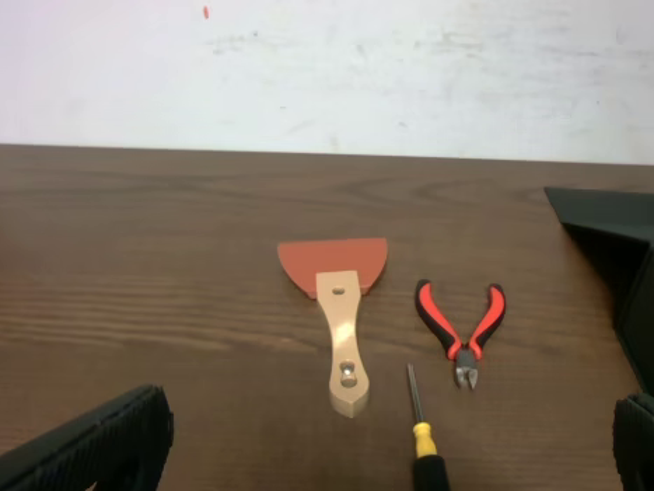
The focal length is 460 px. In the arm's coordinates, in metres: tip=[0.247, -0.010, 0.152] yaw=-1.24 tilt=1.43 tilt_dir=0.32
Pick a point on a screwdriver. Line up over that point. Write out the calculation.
Screwdriver: pixel (430, 477)
Going straight down, the gripper lands: below the image
Gap right in the image ≈ 0.025 m
Gap up in the image ≈ 0.072 m
Image right, in the arm's axes = (cos(yaw), sin(yaw)) = (cos(-1.24), sin(-1.24)) = (0.325, -0.946)
Image up, in the arm's axes = (-sin(yaw), cos(yaw)) = (0.946, 0.325)
Move = gap right · image right + gap up · image up = 0.025 · (0.325, -0.946) + 0.072 · (0.946, 0.325) = (0.076, 0.000) m
Target = tip + move = (0.247, -0.010) + (0.076, 0.000) = (0.323, -0.010) m
Distance to move = √(0.076² + 0.000²) = 0.076 m
Lined up to begin with (within 0.02 m)? 0.076 ≥ 0.02, so no
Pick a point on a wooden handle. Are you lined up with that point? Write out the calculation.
Wooden handle: pixel (338, 282)
Going straight down, the gripper lands: below the image
Gap right in the image ≈ -0.041 m
Gap up in the image ≈ 0.230 m
Image right, in the arm's axes = (cos(yaw), sin(yaw)) = (cos(-1.24), sin(-1.24)) = (0.325, -0.946)
Image up, in the arm's axes = (-sin(yaw), cos(yaw)) = (0.946, 0.325)
Move = gap right · image right + gap up · image up = -0.041 · (0.325, -0.946) + 0.230 · (0.946, 0.325) = (0.204, 0.114) m
Target = tip + move = (0.247, -0.010) + (0.204, 0.114) = (0.451, 0.104) m
Distance to move = √(0.204² + 0.114²) = 0.234 m
Lined up (within 0.02 m)? 0.234 ≥ 0.02, so no
